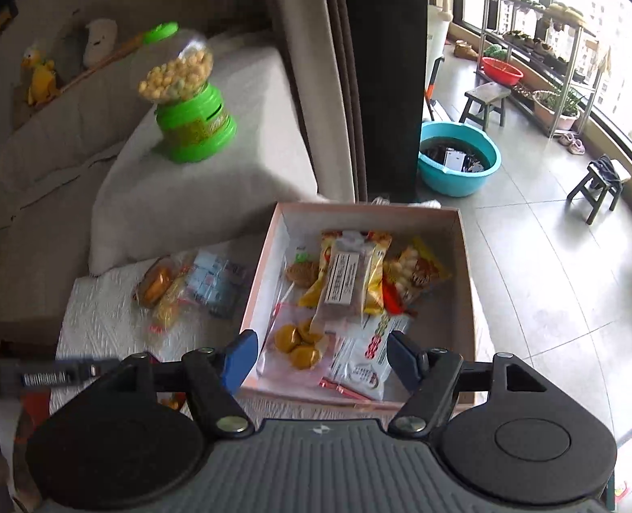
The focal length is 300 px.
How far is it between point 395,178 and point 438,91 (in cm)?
119.0

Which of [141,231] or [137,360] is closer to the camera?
[137,360]

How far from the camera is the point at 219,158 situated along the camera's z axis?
302 mm

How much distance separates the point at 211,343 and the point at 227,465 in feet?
0.988

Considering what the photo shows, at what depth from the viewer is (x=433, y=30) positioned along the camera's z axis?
2.968ft

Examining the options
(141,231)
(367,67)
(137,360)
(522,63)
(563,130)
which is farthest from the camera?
(522,63)

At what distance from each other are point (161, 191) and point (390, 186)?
920 mm

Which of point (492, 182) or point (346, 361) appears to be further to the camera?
point (492, 182)

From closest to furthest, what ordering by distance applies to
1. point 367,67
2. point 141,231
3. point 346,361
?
1. point 346,361
2. point 141,231
3. point 367,67

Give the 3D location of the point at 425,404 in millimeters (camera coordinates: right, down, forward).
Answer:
(26, 36, 63)

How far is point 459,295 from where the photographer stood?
27.1 centimetres

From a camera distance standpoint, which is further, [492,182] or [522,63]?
[522,63]

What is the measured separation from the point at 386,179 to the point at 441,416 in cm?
106.1

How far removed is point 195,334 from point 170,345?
37 millimetres

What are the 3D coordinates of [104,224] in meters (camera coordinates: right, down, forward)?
(-0.283, -0.045, 0.328)

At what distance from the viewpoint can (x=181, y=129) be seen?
27.1 centimetres

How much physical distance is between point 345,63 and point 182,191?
1.552 ft

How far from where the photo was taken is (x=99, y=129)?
2.508ft

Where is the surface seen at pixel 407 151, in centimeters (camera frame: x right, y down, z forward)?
(31.2, -36.4, 95.9)

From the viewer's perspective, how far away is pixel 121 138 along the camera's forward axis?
0.813 meters

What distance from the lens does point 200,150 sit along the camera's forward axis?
0.971ft

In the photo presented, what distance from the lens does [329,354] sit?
0.275 m

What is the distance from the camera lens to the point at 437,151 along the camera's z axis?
116.5 centimetres
